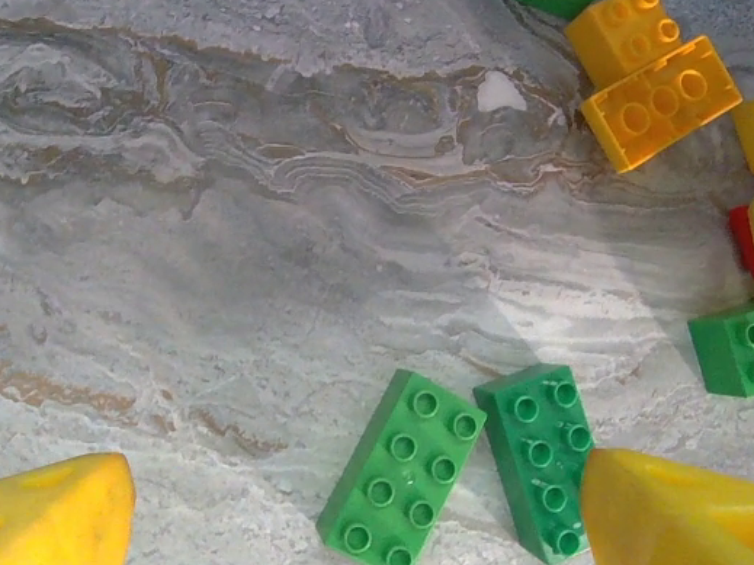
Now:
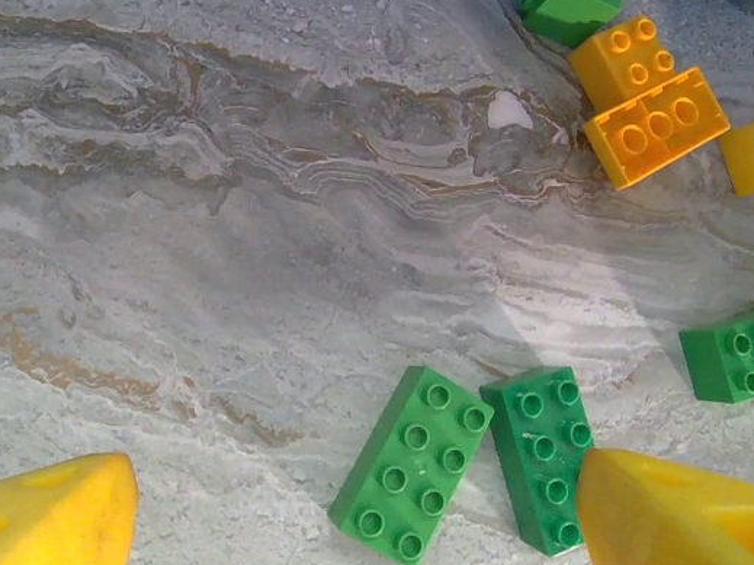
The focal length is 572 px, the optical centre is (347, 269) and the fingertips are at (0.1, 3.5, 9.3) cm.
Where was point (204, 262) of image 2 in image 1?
[178, 269]
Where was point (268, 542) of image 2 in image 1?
[254, 556]
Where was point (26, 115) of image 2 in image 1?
out of view
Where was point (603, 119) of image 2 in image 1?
[601, 98]
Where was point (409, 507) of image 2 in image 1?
[398, 519]
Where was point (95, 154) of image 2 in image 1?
[59, 161]
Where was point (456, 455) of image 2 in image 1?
[446, 464]
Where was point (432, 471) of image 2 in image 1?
[420, 481]
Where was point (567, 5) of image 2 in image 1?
out of view
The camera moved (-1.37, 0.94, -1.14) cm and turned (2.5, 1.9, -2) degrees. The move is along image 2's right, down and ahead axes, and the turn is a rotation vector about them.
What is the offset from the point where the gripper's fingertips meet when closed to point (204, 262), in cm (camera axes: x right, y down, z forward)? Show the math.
Same point in image 1: (178, 269)
Lens distortion: small
Corrected for the turn = (178, 269) rotated by (-2.5, -1.9, 2) degrees = (157, 288)
Parallax in x = 157 - 204 = -47 px
Pixels from centre = 157 - 347 = -190 px
Depth = (focal length × move right - pixels from centre × move ahead) / parallax = (572 × (-1.37) - (-190) × (-1.14)) / (-47) = (-783.64 - 216.6) / (-47) = -1000.24 / (-47) = 21.3 cm
Right of the camera = (x - centre x) × depth / focal length = (204 - 347) × 21.3 / 572 = -5.3 cm
Down from the camera = (y - centre y) × depth / focal length = (262 - 269) × 21.3 / 572 = -0.3 cm
Offset = (right, down, depth) - fingertips = (-5.3, -0.3, 21.3) - (0.1, 3.5, 9.3) = (-5.4, -3.8, 12.0) cm
Between the fingers? no
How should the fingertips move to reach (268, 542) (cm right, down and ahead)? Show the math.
Same point in image 1: (254, 556)
Lens distortion: small
Corrected for the turn = (254, 556) rotated by (-2.5, -1.9, 2) degrees = (221, 586)
Parallax in x = 221 - 268 = -47 px
Pixels from centre = 221 - 347 = -126 px
Depth = (focal length × move right - pixels from centre × move ahead) / parallax = (572 × (-1.37) - (-126) × (-1.14)) / (-47) = (-783.64 - 143.64) / (-47) = -927.28 / (-47) = 19.7 cm
Right of the camera = (x - centre x) × depth / focal length = (268 - 347) × 19.7 / 572 = -2.7 cm
Down from the camera = (y - centre y) × depth / focal length = (542 - 269) × 19.7 / 572 = 9.4 cm
Offset = (right, down, depth) - fingertips = (-2.7, 9.4, 19.7) - (0.1, 3.5, 9.3) = (-2.8, 5.9, 10.4) cm
Between the fingers? no
